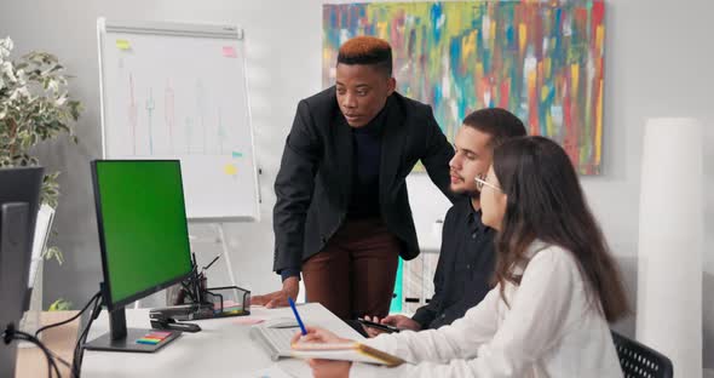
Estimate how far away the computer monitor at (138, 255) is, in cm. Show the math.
Edge pixels: (143, 159), (138, 352)
Physical span ≈ 39.1 cm
Span in the image = √((143 − 138)² + (352 − 159)²) = 193 px
Focal length ≈ 740 px
Distance from the camera = focal length × physical span / span in the image = 740 × 39.1 / 193 = 149.9 cm
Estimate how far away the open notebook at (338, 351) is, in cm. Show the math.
Edge pixels: (251, 329), (399, 364)
Physical span ≈ 23.7 cm
Span in the image = √((399 − 251)² + (364 − 329)²) = 152 px
Distance from the camera = focal length × physical span / span in the image = 740 × 23.7 / 152 = 115.4 cm
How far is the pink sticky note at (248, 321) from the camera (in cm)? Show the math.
Edge pixels: (231, 321), (265, 320)
Physical span ≈ 7.6 cm
Span in the image = √((265 − 231)² + (321 − 320)²) = 34 px
Distance from the camera = focal length × physical span / span in the image = 740 × 7.6 / 34 = 165.4 cm
